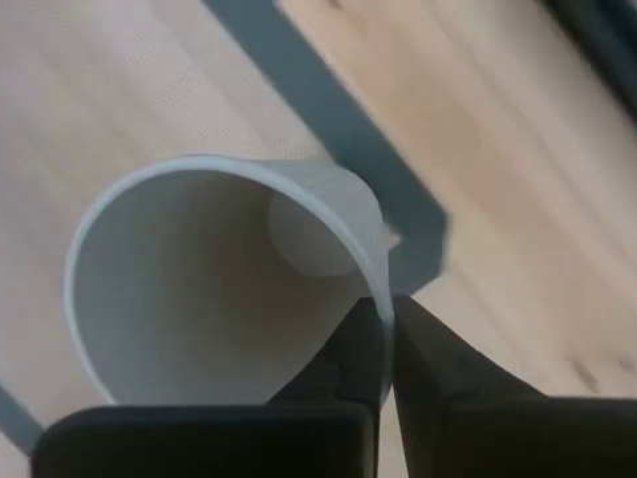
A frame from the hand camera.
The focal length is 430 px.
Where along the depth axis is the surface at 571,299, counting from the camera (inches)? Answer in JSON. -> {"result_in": 7.9}
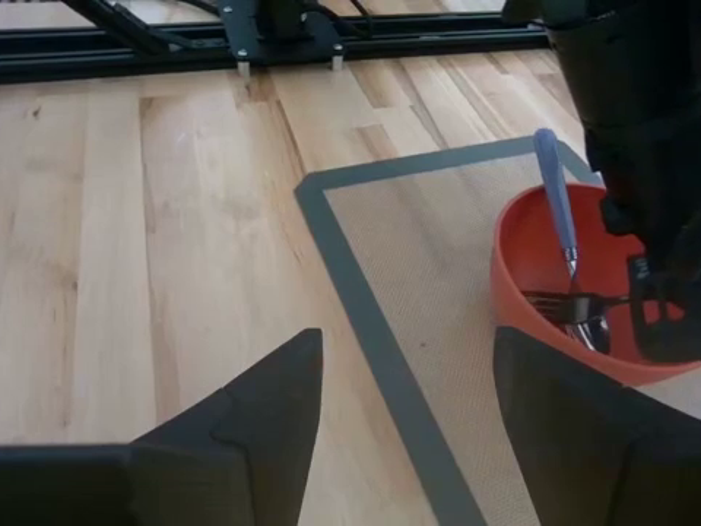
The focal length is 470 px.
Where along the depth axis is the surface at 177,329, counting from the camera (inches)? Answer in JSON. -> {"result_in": 12.6}
